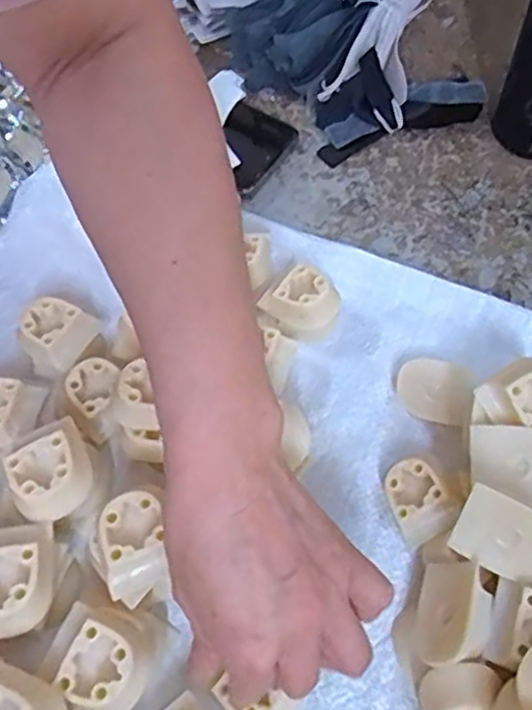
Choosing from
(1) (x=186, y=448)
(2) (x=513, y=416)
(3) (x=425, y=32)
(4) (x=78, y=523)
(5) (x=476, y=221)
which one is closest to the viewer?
(1) (x=186, y=448)

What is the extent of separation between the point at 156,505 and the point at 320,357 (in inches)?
5.75

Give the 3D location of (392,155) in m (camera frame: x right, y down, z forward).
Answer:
(0.098, -0.155, 0.514)

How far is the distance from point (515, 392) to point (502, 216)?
0.185 meters

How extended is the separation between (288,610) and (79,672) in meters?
0.110

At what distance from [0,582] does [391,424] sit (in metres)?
0.217

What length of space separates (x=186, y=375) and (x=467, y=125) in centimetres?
36.3

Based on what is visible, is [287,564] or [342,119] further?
[342,119]

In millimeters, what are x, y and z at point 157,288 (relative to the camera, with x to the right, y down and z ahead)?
(-44, -28, 283)

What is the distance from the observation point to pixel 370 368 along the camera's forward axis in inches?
16.98

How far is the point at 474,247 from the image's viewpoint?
18.67 inches

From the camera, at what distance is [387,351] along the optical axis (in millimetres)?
435

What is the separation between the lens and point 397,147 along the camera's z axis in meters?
0.517

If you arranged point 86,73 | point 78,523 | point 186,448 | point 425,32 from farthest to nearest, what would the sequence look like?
point 425,32
point 78,523
point 186,448
point 86,73

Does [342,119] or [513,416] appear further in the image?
[342,119]

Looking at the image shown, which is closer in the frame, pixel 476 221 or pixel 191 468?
pixel 191 468

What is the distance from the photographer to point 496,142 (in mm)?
516

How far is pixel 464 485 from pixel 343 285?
0.157 metres

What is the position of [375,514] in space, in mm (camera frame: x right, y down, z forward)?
(62, 88, 394)

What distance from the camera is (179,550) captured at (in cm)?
28.9

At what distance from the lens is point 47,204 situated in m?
0.505

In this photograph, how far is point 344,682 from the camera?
359mm

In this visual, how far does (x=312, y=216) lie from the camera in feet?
1.616
